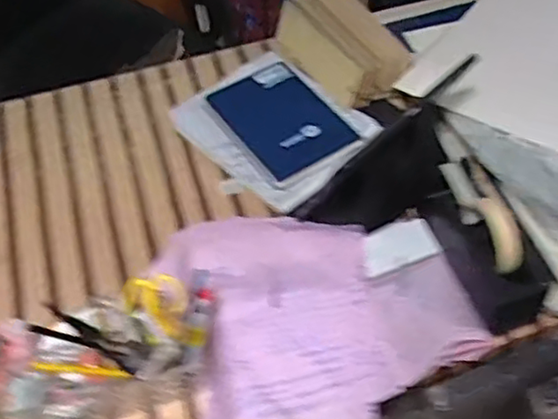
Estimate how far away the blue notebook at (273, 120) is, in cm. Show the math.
Edges: (205, 99), (360, 137)
Actual size ≈ 23.0 cm
Apparent size = sqrt((360 - 205)^2 + (137 - 99)^2) = 160 px
Focal length ≈ 670 px
Depth = focal length * actual size / apparent size = 670 * 23.0 / 160 = 96.3 cm
